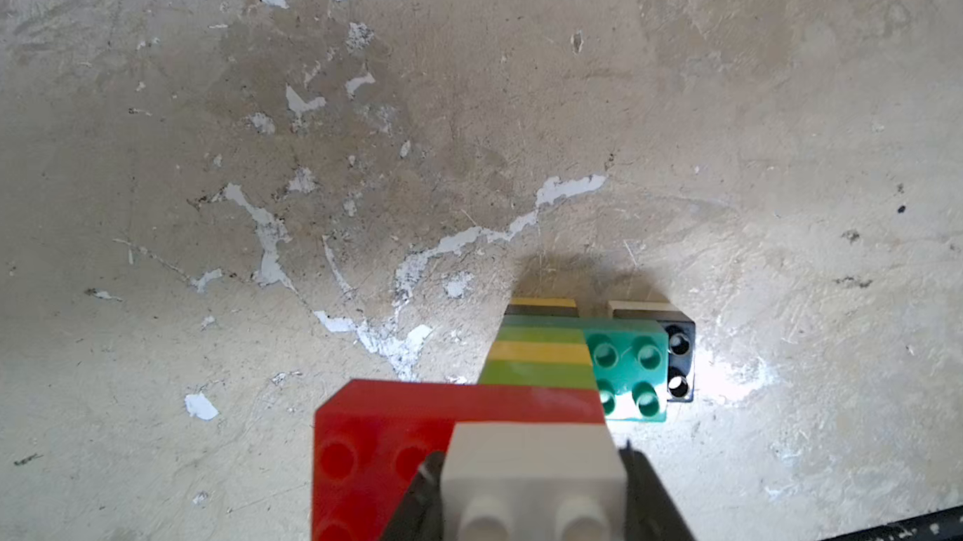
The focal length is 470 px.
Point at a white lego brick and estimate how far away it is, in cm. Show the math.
Pixel: (532, 478)
Endpoints: (443, 531), (623, 531)
Size in pixels = 623 - 443 = 180 px
Physical size ≈ 2.9 cm
Distance from the camera = focal length × physical size / size in pixels = 470 × 2.9 / 180 = 7.6 cm
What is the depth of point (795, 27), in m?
0.236
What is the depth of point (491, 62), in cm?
23.9
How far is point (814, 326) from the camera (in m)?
0.233
